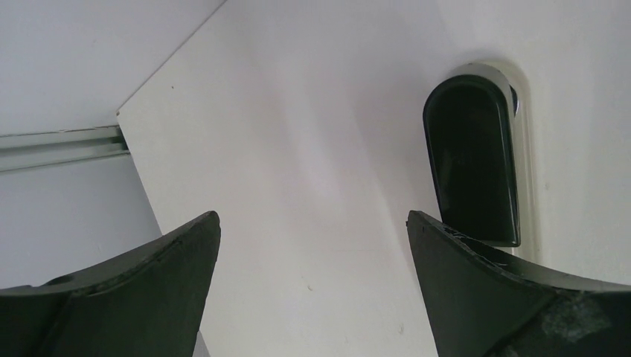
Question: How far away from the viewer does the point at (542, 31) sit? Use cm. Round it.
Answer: Approximately 14 cm

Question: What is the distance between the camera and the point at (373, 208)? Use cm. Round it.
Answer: Approximately 20 cm

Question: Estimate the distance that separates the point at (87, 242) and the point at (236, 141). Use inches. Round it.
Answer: Approximately 9 in

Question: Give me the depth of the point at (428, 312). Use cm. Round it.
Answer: Approximately 12 cm

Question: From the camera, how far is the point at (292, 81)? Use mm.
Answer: Approximately 210 mm

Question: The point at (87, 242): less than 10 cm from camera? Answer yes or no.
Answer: No

